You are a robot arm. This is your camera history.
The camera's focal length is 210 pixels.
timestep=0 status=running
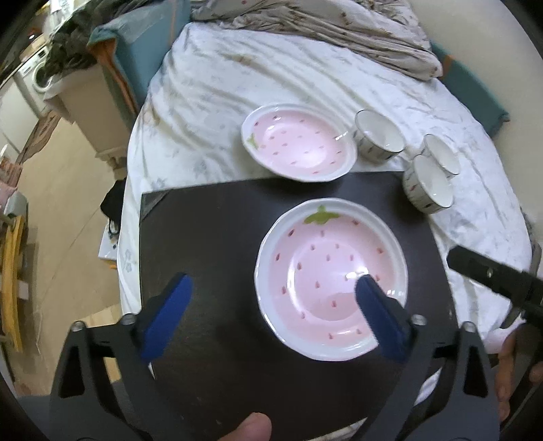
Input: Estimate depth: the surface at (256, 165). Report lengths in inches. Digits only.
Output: 12.7
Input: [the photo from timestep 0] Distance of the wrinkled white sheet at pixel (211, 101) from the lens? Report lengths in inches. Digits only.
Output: 14.6
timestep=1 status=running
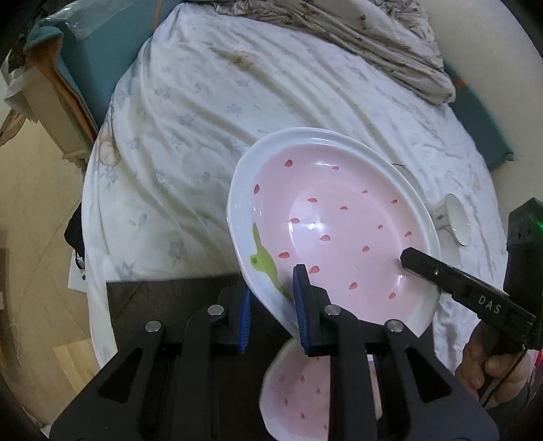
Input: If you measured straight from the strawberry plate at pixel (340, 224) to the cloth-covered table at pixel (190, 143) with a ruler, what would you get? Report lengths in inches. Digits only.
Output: 8.8
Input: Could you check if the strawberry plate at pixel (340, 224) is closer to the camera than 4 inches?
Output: Nope
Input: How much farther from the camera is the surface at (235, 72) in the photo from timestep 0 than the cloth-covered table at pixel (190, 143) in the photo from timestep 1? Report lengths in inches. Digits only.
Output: 6.2
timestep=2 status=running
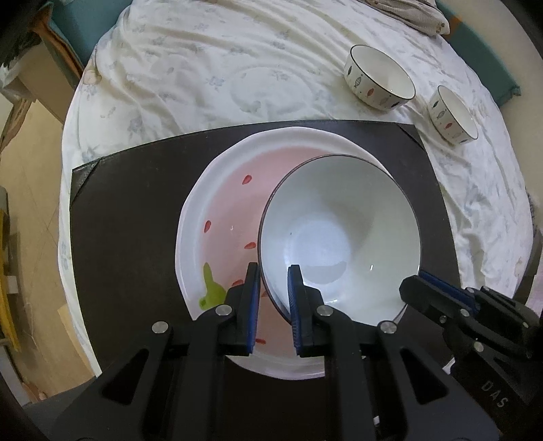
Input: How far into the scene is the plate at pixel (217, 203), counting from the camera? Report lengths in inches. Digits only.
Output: 5.8
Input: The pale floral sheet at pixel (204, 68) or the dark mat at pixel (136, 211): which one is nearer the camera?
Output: dark mat
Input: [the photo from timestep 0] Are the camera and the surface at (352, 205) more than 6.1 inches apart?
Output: Yep
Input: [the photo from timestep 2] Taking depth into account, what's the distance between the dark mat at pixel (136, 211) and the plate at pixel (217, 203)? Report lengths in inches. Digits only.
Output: 3.6
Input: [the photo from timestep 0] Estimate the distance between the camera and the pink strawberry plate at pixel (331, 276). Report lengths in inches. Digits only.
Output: 9.8
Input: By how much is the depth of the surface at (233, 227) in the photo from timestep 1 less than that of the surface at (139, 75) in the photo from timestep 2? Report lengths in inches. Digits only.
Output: 3.2
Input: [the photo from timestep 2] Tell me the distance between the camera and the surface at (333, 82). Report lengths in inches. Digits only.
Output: 9.7
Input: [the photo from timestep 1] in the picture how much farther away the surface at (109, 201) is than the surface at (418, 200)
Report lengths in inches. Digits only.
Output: 1.1
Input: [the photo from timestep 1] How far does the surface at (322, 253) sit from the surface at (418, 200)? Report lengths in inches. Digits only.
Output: 4.8
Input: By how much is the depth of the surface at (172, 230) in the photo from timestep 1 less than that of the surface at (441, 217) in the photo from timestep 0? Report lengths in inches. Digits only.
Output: 4.0
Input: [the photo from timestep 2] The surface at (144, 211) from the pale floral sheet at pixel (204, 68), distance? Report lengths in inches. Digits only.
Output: 7.9
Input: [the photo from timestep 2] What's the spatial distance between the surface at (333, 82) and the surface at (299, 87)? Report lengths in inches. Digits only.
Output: 2.3
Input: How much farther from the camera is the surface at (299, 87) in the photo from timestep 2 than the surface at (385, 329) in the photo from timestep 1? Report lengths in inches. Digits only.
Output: 6.7
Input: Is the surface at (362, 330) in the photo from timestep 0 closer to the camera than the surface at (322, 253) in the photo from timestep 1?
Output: Nope
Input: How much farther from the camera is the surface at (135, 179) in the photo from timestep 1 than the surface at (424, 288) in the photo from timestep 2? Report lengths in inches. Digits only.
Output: 4.9
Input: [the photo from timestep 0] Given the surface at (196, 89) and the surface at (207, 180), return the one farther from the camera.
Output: surface at (196, 89)
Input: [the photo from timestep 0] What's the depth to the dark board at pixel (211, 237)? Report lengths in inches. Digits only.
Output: 10.4
